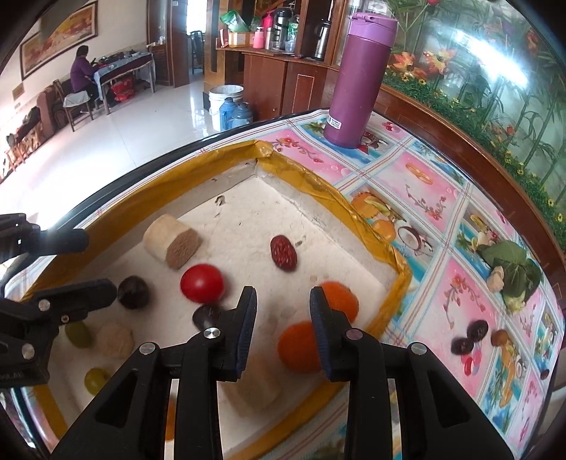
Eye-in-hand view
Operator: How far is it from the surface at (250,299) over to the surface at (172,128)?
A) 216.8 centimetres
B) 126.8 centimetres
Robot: A
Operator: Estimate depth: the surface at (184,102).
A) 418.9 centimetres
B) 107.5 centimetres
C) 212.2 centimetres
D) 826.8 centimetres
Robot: C
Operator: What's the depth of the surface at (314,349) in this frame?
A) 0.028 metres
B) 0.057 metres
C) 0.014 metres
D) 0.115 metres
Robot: D
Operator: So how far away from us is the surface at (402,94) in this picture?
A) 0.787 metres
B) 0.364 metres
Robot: A
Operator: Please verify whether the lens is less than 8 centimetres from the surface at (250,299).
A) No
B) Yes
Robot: A
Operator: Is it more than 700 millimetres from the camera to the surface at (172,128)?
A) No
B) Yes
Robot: B
